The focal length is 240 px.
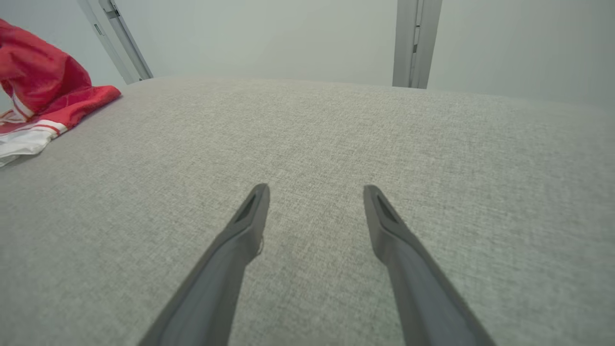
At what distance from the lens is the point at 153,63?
0.886 metres

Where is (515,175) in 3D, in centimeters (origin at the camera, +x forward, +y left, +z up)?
(12.8, -11.5, -0.2)

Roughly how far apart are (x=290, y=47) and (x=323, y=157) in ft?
1.726

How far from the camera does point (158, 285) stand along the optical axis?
0.111 meters

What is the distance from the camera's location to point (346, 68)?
560 millimetres

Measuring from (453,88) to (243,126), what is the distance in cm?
46.1

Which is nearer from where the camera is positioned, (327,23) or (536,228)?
(536,228)

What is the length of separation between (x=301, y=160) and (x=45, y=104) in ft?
1.247

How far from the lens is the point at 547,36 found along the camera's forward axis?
359 millimetres

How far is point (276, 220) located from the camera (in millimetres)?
128

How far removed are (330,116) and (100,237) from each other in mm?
185

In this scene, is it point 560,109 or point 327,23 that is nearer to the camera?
point 560,109

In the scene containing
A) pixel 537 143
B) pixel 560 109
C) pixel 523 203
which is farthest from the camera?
pixel 560 109

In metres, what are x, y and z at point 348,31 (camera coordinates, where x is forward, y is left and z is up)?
(0.505, -0.089, 0.302)

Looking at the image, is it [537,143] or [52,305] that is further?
[537,143]

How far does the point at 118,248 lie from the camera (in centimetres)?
13.2

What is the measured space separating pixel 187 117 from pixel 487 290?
0.912 feet

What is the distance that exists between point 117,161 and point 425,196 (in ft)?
0.804

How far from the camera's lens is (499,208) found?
0.113 m

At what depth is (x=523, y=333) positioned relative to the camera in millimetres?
76

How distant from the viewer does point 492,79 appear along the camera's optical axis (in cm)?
43.5

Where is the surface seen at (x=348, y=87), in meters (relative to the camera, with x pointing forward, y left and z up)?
(0.268, -0.047, 0.096)

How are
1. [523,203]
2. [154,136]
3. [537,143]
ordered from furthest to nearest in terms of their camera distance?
[154,136]
[537,143]
[523,203]
